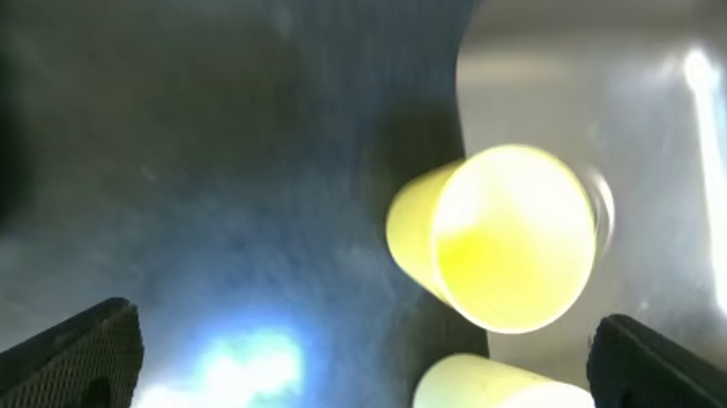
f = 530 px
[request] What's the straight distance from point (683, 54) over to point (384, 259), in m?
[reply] 0.266 m.
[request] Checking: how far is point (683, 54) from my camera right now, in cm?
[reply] 37.3 cm.
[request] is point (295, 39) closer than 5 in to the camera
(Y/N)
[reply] N.
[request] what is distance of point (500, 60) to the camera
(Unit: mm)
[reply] 320 mm.
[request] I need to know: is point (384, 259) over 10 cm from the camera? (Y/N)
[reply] Y.
